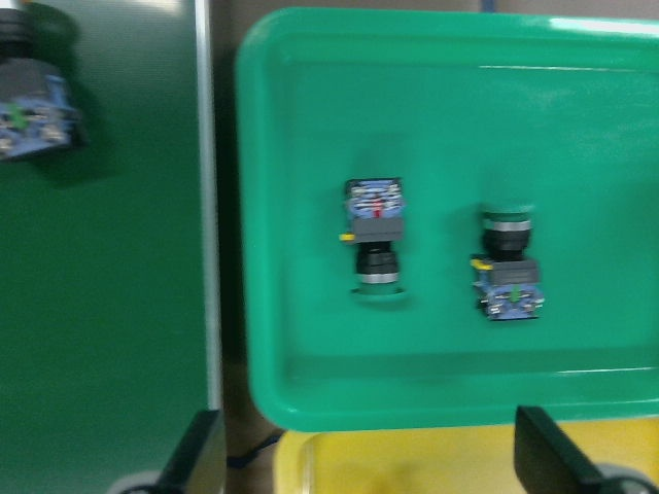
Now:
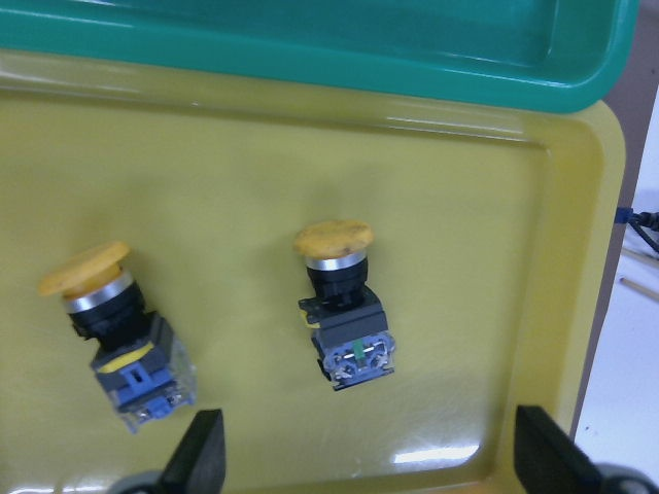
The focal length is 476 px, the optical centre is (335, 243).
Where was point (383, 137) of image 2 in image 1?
hidden
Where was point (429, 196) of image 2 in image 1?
hidden
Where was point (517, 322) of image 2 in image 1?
out of view
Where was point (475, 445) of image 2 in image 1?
out of view
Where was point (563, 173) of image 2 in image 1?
out of view
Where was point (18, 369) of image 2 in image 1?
out of view
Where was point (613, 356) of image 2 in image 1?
out of view
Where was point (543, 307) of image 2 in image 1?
out of view
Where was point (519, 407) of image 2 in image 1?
on the gripper
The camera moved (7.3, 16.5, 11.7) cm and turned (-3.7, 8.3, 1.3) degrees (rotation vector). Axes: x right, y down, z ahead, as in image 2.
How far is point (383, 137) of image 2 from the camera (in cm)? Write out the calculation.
In image 1: hidden, so can't triangulate
Estimated depth ≈ 25.8 cm
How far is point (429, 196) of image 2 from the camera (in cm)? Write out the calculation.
In image 1: hidden, so can't triangulate
Estimated depth ≈ 27.2 cm
